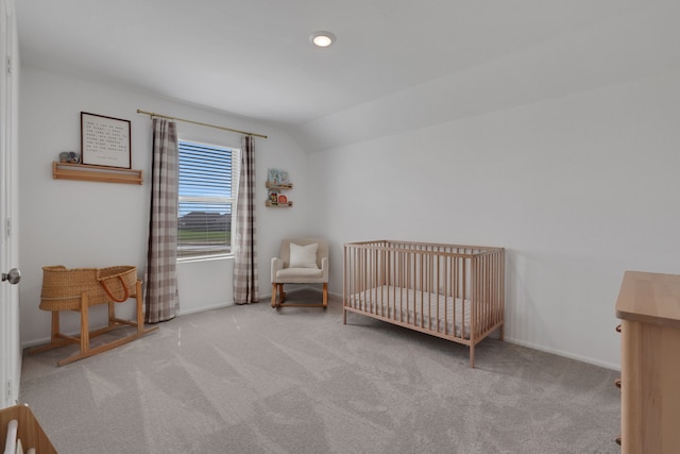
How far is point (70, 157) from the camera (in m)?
2.72
